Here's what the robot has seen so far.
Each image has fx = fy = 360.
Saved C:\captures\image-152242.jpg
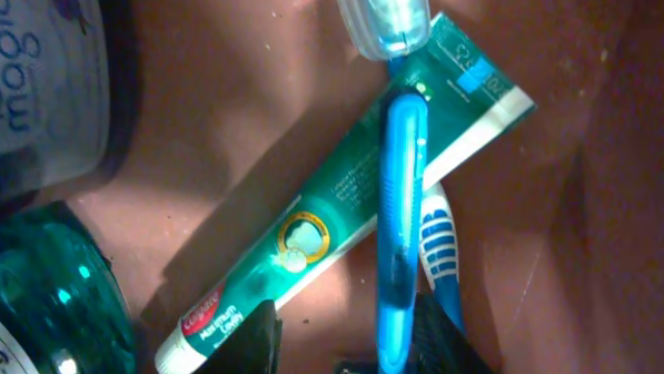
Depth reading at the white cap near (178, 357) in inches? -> 4.8
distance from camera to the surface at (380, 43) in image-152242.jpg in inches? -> 3.7
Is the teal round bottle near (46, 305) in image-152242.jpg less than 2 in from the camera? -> no
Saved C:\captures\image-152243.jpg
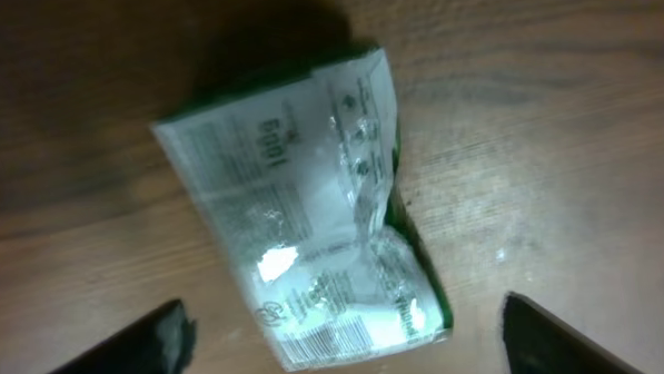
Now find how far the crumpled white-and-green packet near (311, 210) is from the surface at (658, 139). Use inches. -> 5.0
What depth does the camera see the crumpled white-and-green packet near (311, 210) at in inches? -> 3.4
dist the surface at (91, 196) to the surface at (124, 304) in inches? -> 1.7
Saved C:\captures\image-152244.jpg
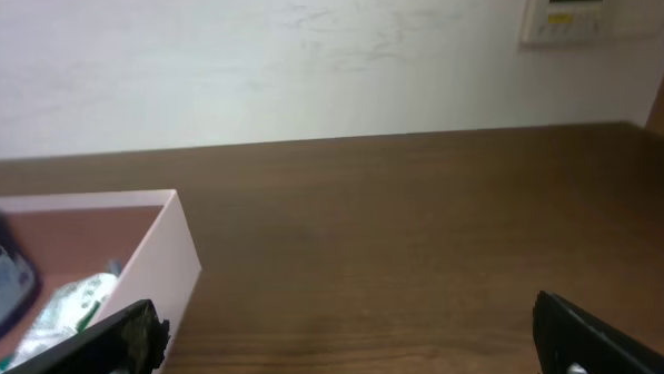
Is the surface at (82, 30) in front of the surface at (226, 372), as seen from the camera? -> no
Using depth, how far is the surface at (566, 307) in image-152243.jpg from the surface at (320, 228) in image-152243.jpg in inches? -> 5.2
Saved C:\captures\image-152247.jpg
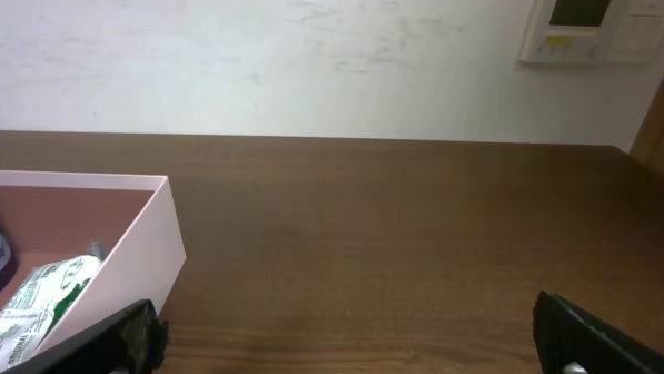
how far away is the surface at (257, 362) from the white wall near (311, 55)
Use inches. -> 17.5
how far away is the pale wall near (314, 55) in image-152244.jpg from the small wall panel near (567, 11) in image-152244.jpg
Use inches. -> 15.0
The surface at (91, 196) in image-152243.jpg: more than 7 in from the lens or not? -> no
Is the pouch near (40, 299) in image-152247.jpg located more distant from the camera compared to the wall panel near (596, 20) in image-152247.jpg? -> no
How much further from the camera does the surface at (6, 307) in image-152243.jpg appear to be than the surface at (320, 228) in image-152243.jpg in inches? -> 1.4
